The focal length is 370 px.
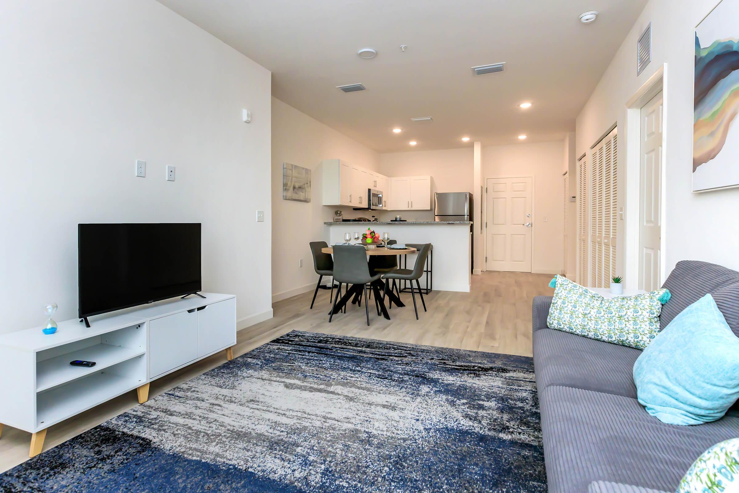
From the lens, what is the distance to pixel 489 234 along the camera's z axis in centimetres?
812

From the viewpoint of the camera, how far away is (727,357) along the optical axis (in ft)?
3.40

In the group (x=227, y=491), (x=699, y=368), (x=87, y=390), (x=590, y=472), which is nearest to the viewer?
(x=590, y=472)

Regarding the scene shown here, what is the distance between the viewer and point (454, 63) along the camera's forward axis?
148 inches

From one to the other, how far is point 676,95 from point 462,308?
2920 mm

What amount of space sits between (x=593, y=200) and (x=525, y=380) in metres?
3.20

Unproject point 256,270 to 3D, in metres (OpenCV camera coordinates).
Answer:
(-1.16, 0.25, 3.80)

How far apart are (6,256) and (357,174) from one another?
5.13 metres

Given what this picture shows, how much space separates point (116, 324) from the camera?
2014mm

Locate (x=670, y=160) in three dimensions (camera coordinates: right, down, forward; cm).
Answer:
(186, -53, 229)

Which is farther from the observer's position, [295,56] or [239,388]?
[295,56]

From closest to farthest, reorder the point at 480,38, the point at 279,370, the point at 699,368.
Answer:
the point at 699,368, the point at 279,370, the point at 480,38

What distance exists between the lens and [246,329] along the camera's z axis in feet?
11.8

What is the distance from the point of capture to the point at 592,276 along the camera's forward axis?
183 inches

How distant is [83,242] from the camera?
6.57 feet

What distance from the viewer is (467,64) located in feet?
12.4

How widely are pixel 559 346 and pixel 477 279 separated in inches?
205

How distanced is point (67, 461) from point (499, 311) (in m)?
3.94

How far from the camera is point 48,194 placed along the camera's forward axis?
2.07 meters

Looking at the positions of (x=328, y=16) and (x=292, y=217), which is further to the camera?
(x=292, y=217)

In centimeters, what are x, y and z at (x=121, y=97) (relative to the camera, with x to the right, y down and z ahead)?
(-165, -99, 247)

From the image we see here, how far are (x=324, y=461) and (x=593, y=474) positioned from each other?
1.06m

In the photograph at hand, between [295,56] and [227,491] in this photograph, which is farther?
[295,56]
